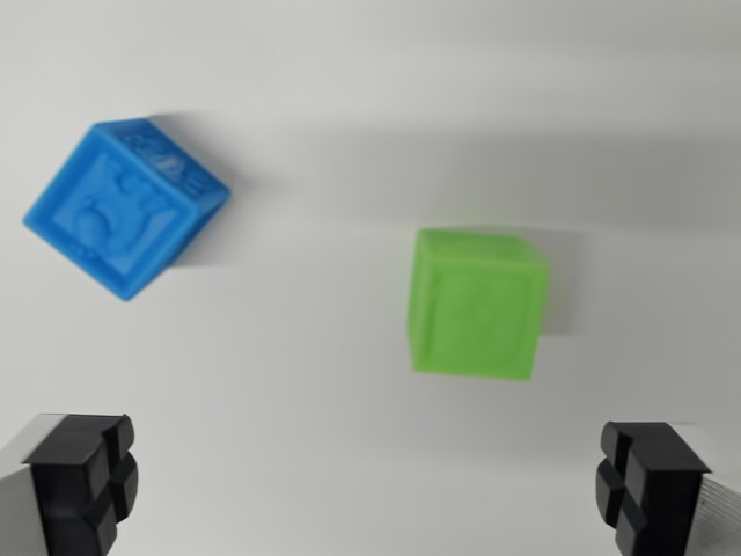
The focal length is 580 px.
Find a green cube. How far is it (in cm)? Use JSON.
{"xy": [479, 284], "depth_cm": 25.1}
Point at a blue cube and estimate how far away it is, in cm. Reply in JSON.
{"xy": [130, 199], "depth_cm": 24.6}
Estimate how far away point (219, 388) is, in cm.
32.2
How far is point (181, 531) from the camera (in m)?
0.348
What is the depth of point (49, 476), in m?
0.090
